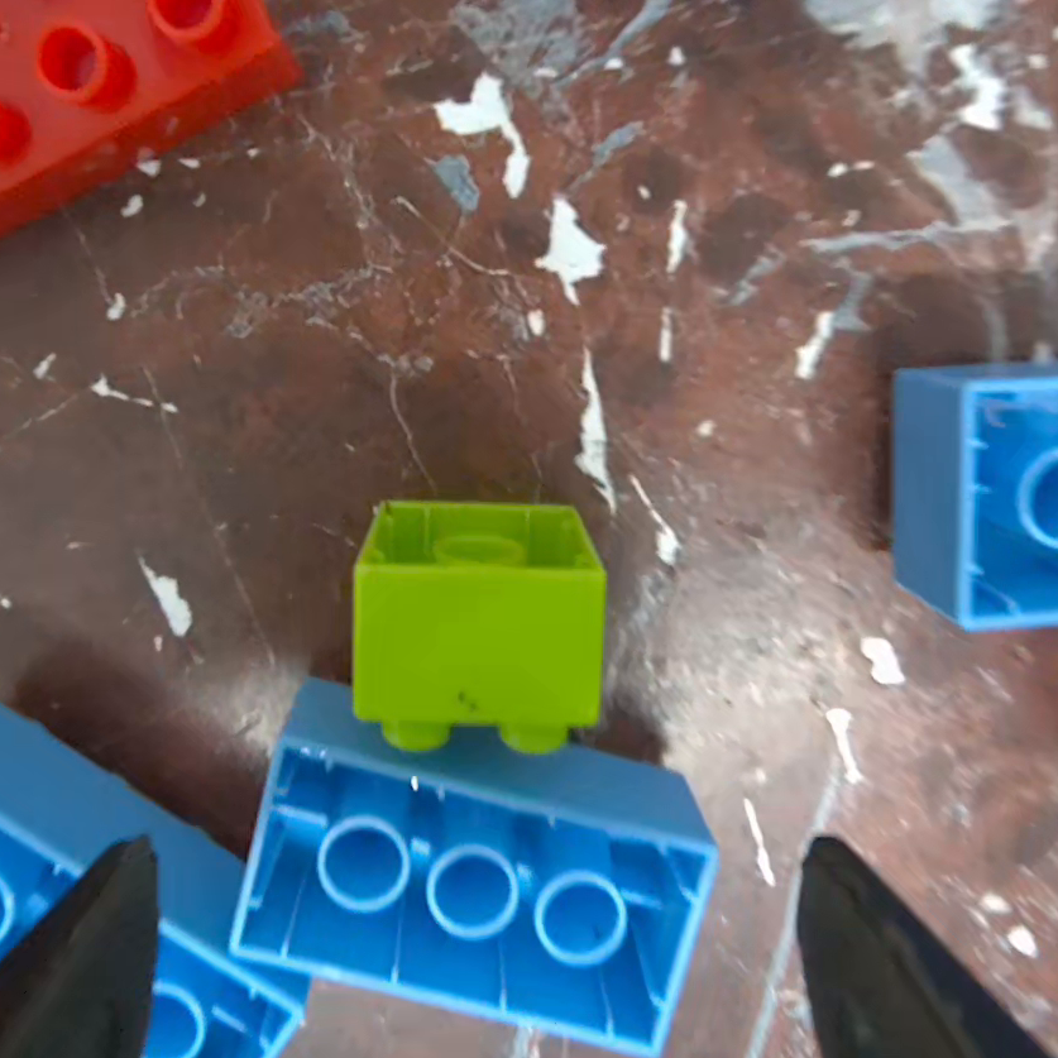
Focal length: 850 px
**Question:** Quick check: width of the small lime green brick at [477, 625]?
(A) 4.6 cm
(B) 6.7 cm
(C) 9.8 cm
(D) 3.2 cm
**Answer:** D

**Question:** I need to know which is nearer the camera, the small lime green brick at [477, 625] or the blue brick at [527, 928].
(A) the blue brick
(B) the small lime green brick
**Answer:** B

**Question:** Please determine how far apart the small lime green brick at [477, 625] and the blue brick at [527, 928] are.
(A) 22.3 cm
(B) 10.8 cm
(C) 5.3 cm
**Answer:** C

